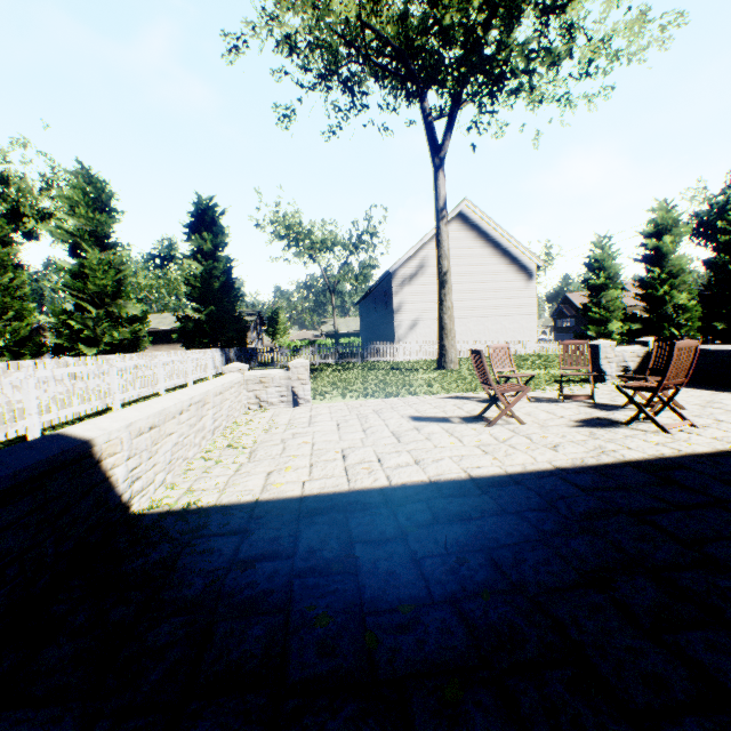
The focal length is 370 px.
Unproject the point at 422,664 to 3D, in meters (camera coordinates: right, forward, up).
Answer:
(0.23, 1.51, -1.24)

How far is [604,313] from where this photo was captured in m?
31.3

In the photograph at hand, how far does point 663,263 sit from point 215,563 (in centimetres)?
3374

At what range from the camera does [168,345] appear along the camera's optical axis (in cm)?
4444

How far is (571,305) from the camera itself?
2965 inches

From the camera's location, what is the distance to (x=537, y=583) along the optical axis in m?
1.96

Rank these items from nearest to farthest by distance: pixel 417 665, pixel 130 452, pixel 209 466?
pixel 417 665, pixel 130 452, pixel 209 466

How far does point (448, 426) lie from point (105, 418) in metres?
4.21

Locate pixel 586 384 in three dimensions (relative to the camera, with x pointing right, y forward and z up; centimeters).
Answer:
(533, 881, -45)

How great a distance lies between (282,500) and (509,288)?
25456mm

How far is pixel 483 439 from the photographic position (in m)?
4.71

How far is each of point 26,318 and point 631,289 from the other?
7500 cm

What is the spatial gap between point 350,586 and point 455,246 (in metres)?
25.2

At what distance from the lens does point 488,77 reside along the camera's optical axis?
515 inches

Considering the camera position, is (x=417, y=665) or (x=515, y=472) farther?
(x=515, y=472)

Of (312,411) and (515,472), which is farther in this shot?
(312,411)

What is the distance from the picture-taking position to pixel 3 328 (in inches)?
906

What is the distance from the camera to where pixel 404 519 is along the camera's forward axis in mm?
2740

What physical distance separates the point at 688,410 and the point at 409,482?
16.5ft

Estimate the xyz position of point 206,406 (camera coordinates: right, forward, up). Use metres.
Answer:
(-2.28, 5.23, -0.58)

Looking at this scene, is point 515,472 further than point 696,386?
No

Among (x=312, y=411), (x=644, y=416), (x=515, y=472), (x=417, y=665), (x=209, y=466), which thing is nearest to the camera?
(x=417, y=665)

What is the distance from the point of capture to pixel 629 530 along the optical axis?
2.41 meters
